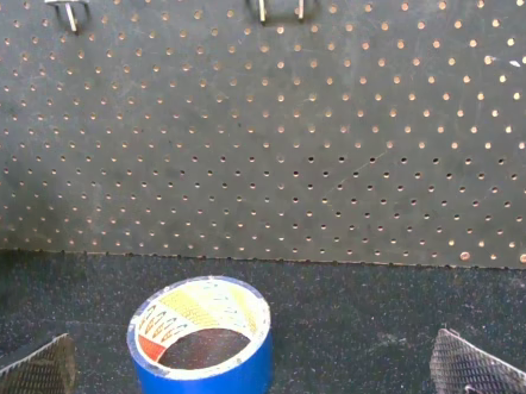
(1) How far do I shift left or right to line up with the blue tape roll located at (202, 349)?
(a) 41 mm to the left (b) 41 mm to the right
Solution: a
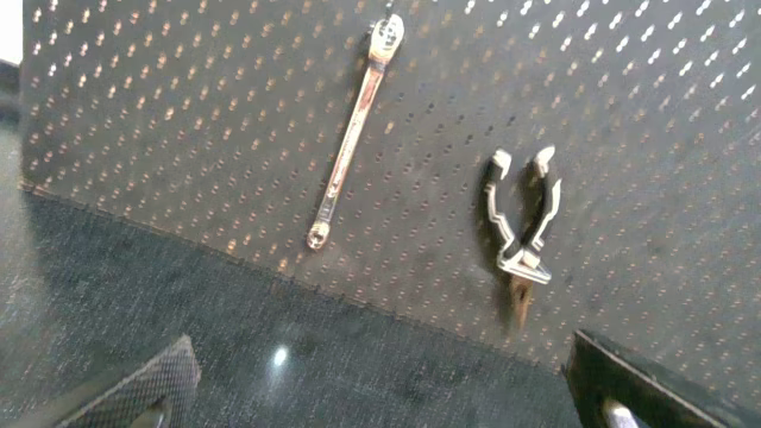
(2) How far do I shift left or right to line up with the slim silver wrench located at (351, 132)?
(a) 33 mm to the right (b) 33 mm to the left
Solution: b
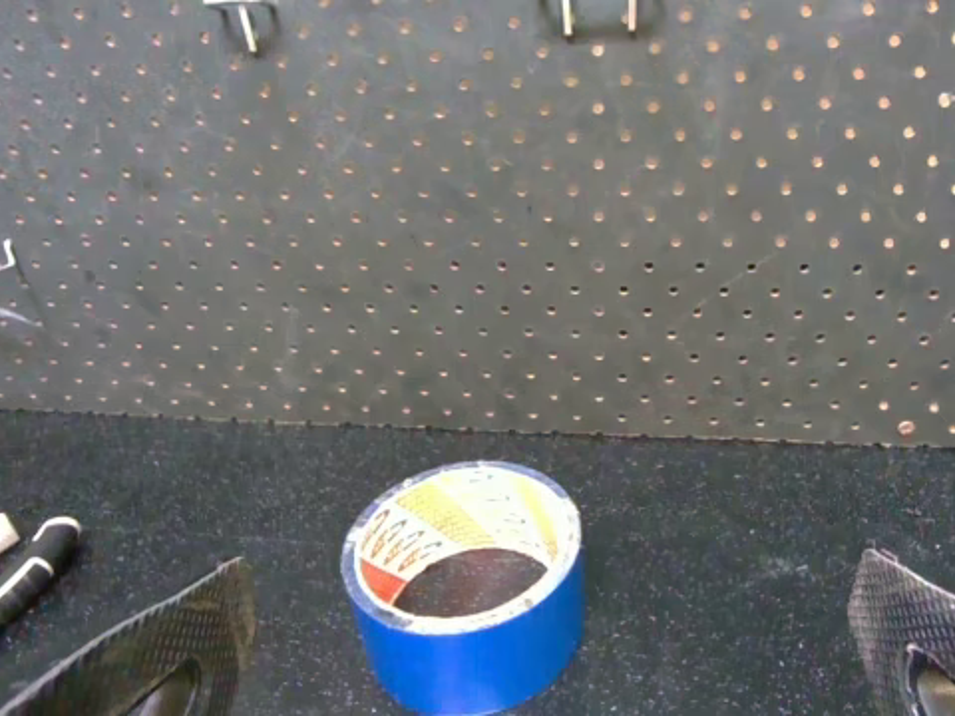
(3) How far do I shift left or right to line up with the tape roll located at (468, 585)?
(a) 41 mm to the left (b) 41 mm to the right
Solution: a
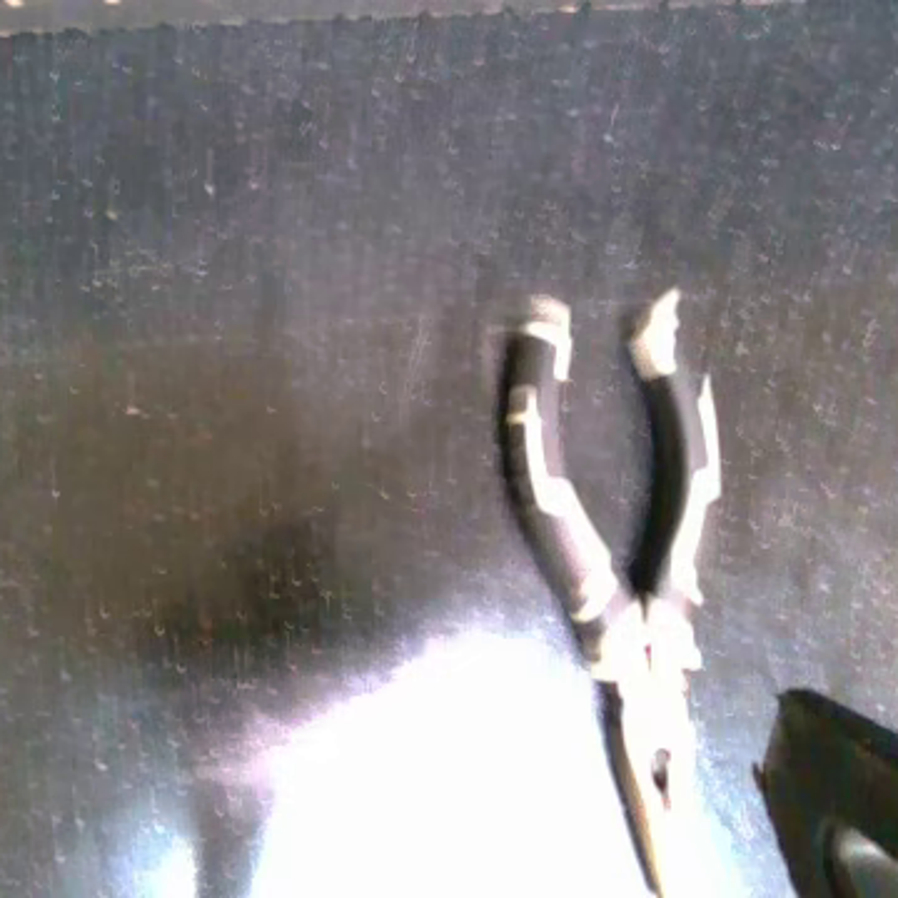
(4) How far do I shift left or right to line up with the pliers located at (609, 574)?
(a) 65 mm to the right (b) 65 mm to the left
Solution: a
